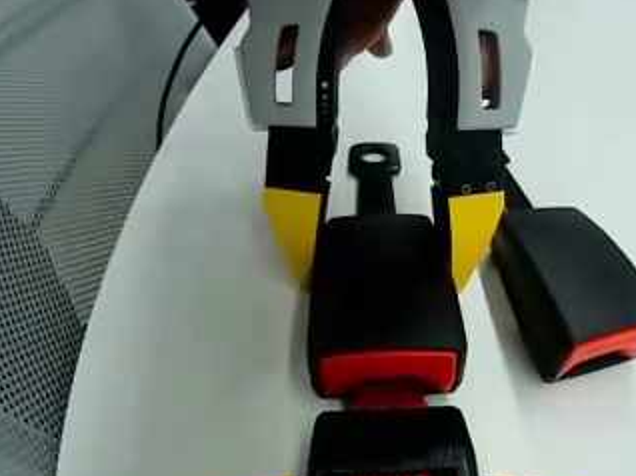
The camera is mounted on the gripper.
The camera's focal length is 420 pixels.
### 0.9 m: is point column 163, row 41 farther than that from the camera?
No.

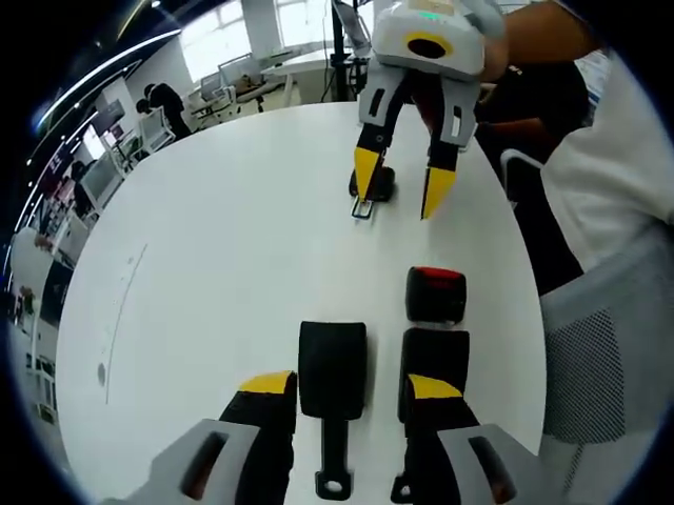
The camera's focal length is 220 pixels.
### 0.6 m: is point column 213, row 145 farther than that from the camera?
No.

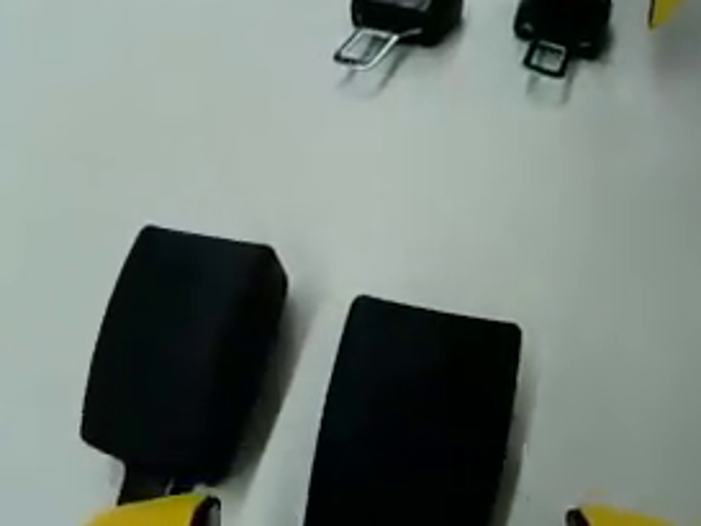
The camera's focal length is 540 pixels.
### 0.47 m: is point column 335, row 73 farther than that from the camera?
No.

